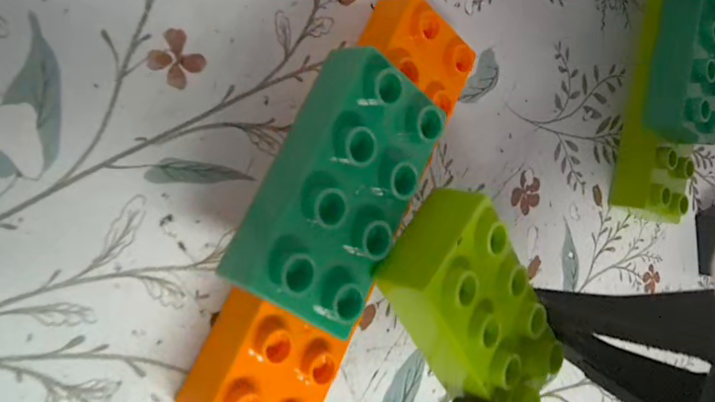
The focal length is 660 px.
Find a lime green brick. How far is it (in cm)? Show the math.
Pixel: (452, 281)
Edge pixels: (417, 345), (527, 277)
Span in pixels = sqrt((527 - 417)**2 + (345 - 277)**2) = 129 px
Actual span ~ 3.4 cm
Depth = focal length * actual span / span in pixels = 660 * 3.4 / 129 = 17.4 cm
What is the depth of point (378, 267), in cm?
17.4
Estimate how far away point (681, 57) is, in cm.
28.1
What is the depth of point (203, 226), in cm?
17.7
